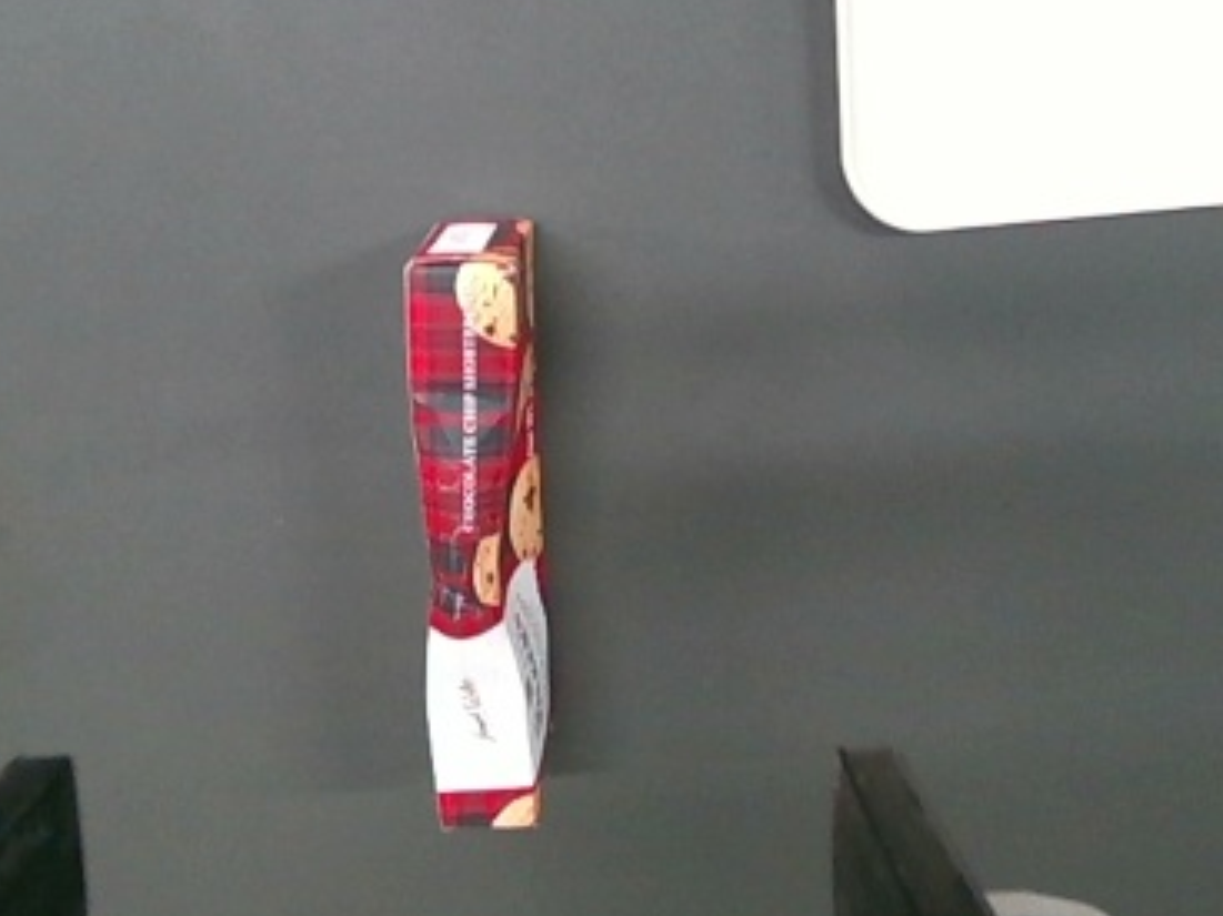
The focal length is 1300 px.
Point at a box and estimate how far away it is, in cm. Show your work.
Location: (484, 521)
Edges: (467, 223), (489, 825)
Size in pixels = √((489 − 467)² + (825 − 223)²) = 602 px
Real size ≈ 23.7 cm
Depth = focal length × real size ÷ size in pixels = 1300 × 23.7 ÷ 602 = 51.2 cm
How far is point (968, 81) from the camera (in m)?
0.539
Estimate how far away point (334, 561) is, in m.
0.579
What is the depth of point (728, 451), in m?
0.575
